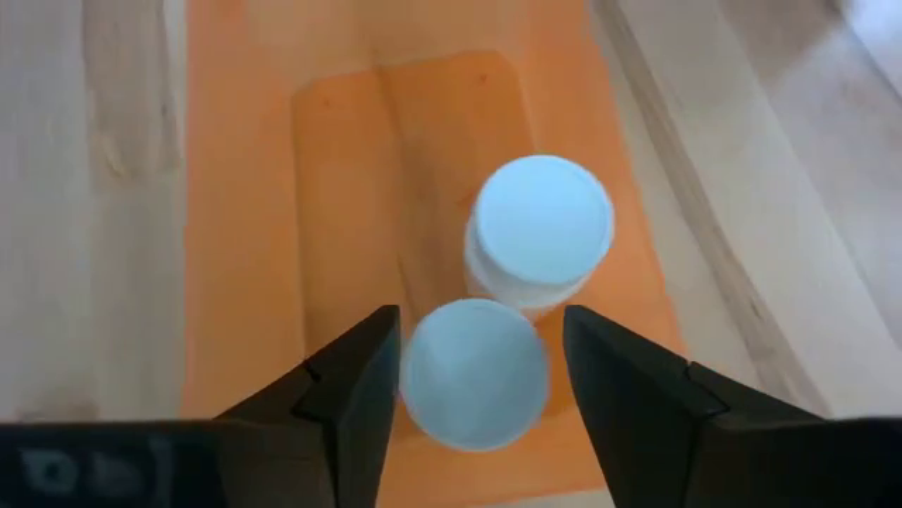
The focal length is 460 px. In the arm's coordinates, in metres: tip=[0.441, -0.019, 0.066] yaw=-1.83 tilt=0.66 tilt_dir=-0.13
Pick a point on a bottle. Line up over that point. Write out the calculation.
Bottle: pixel (475, 373)
Where the gripper would land: (493, 332)
Offset right in the picture ≈ -0.004 m
Offset up in the picture ≈ -0.010 m
Picture right, in the arm's axes = (cos(yaw), sin(yaw)) = (cos(-1.83), sin(-1.83)) = (-0.256, -0.967)
Picture up, in the arm's axes = (-sin(yaw), cos(yaw)) = (0.967, -0.256)
Move = offset right × picture right + offset up × picture up = -0.004 × (-0.256, -0.967) + (-0.010) × (0.967, -0.256) = (-0.009, 0.006) m
Goal = tip + move = (0.441, -0.019) + (-0.009, 0.006) = (0.432, -0.013) m
Distance to move = √((-0.009)² + 0.006²) = 0.011 m
Lined up already (within 0.02 m)? 0.011 < 0.02, so yes
